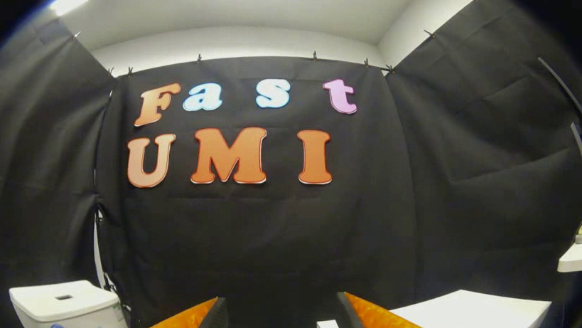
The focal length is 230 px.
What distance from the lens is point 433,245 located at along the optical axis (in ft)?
3.298

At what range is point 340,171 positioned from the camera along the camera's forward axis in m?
1.188

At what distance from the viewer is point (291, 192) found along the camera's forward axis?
113.5 cm

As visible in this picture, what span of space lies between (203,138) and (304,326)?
50.01 inches

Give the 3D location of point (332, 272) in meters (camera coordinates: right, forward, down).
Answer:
(0.209, 1.012, 0.598)

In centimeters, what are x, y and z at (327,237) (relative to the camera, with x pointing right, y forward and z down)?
(18.3, 106.5, 40.1)

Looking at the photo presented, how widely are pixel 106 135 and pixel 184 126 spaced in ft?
2.009

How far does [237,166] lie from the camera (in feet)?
3.813

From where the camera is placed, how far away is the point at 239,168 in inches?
45.54

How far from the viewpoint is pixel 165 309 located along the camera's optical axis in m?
0.927

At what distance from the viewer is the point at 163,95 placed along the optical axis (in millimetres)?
1314

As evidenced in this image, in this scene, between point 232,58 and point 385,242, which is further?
point 232,58

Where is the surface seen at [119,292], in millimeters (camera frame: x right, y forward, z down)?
(-1131, 972, 879)

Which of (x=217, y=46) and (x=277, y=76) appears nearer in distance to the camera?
(x=277, y=76)

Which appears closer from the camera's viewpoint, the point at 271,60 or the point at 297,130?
the point at 297,130

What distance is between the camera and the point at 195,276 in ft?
3.210

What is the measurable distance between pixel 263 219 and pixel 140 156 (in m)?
0.852

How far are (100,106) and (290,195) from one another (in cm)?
150.2

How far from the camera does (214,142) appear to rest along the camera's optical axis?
1201 millimetres

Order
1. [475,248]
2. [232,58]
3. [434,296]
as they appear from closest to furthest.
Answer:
[475,248] < [434,296] < [232,58]

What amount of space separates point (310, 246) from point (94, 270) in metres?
1.346

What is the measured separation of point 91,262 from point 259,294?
107.9 cm

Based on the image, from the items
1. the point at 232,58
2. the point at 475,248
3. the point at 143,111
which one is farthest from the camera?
the point at 232,58
